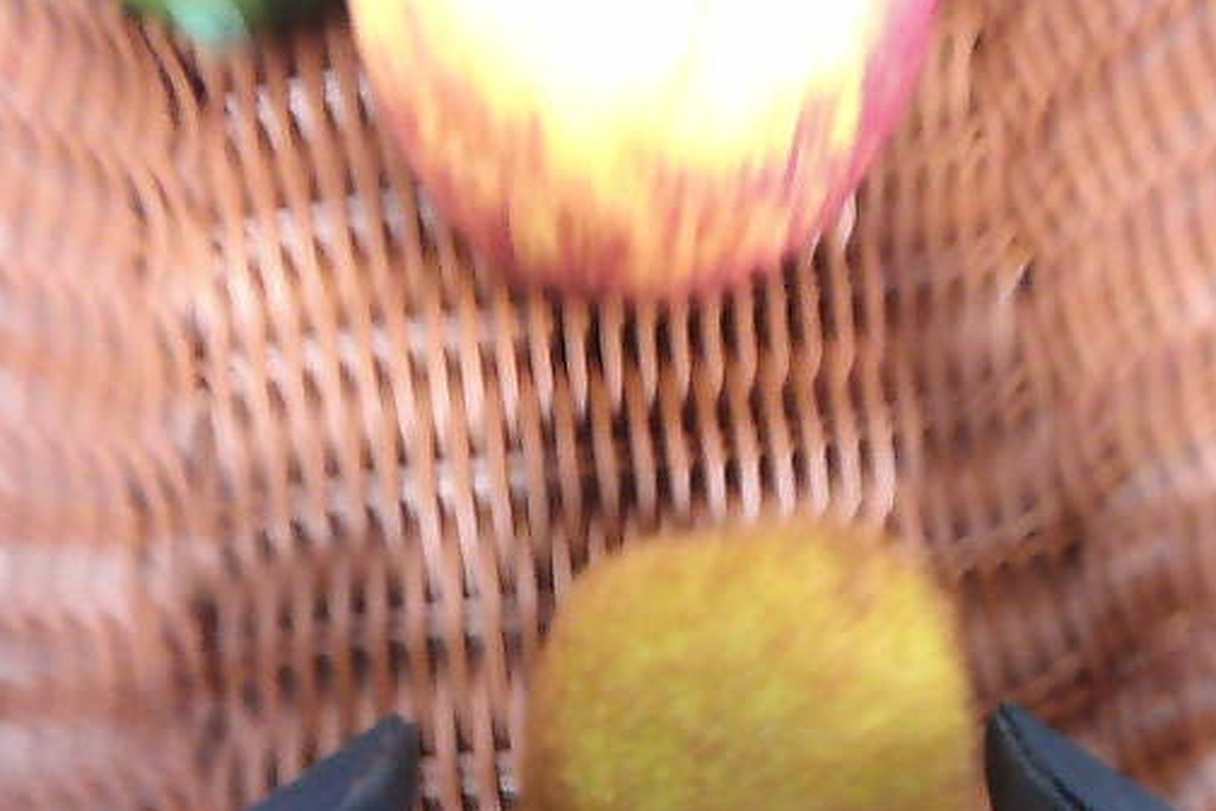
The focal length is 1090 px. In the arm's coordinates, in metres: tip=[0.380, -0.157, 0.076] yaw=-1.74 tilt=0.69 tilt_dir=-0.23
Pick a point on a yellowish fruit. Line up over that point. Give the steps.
Yellowish fruit: at (734, 792)
Spot straight below the gripper: (714, 742)
Offset right in the picture ≈ 0.001 m
Offset up in the picture ≈ -0.006 m
Picture right, in the arm's axes = (cos(yaw), sin(yaw)) = (cos(-1.74), sin(-1.74)) = (-0.168, -0.986)
Picture up, in the arm's axes = (-sin(yaw), cos(yaw)) = (0.986, -0.168)
Move = offset right · picture right + offset up · picture up = 0.001 · (-0.168, -0.986) + (-0.006) · (0.986, -0.168) = (-0.006, 0.000) m
Target = tip + move = (0.380, -0.157) + (-0.006, 0.000) = (0.374, -0.157) m
Distance to move = √((-0.006)² + 0.000²) = 0.006 m
Lined up already (within 0.02 m)? 0.006 < 0.02, so yes
